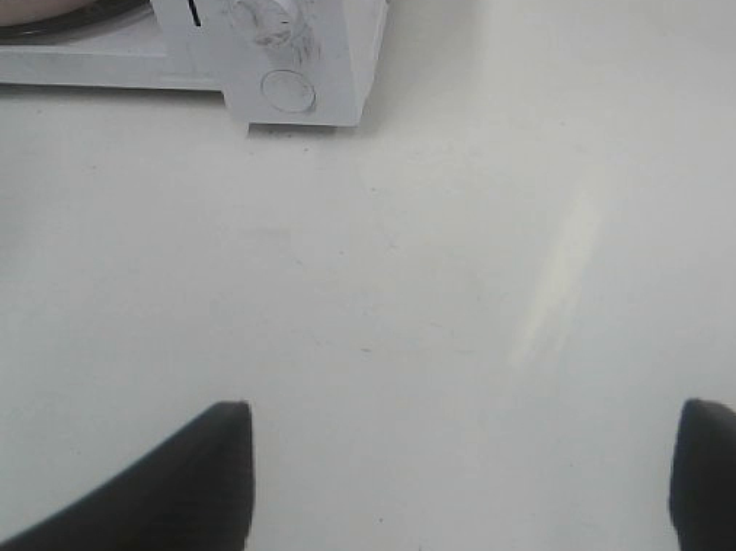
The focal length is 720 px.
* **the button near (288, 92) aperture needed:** 0.04 metres
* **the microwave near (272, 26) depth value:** 0.44 metres
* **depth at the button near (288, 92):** 0.50 metres
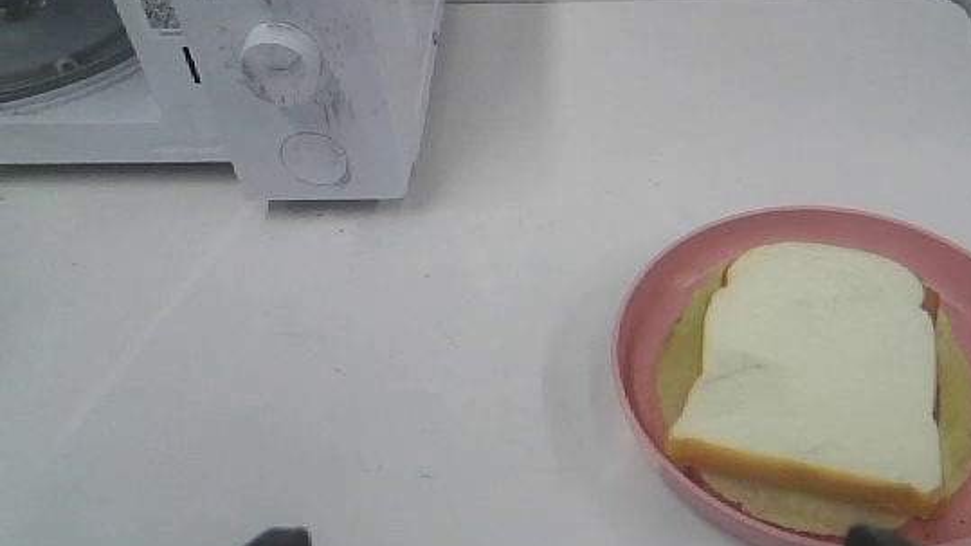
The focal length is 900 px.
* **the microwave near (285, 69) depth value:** 0.43 metres
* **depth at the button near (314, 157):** 0.49 metres
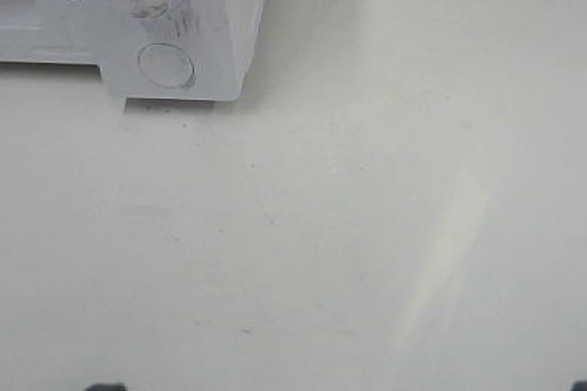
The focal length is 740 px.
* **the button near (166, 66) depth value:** 0.50 metres
